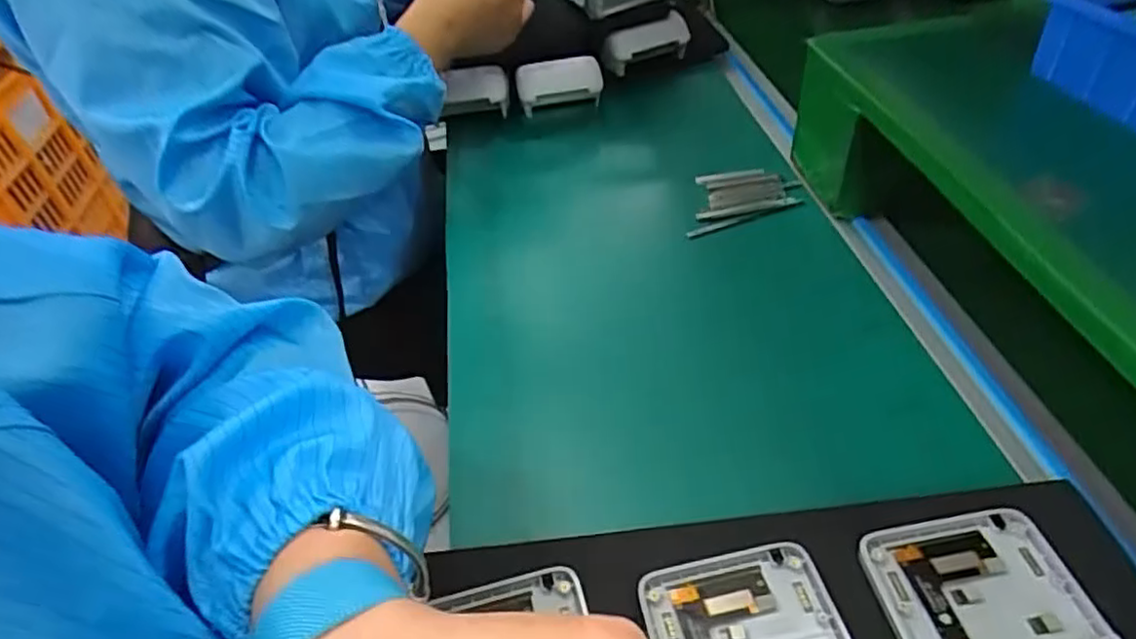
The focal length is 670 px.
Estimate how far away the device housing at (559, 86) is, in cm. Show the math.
Endpoints: (517, 92), (602, 76)
Actual size: about 8.2 cm
Apparent size = sqrt((602 - 517)^2 + (92 - 76)^2) = 86 px
Depth = focal length * actual size / apparent size = 670 * 8.2 / 86 = 63.9 cm
